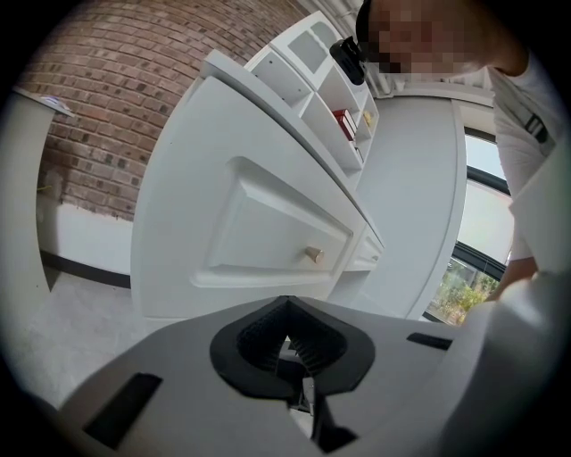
For this image, determine the depth of point (222, 325). Use centimetres. Number only.
6.1
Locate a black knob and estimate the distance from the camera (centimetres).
Not found.
Point (401, 203) or point (271, 169): which one is farther away from the camera?
point (401, 203)
Do you see a brass knob anywhere?
Yes.
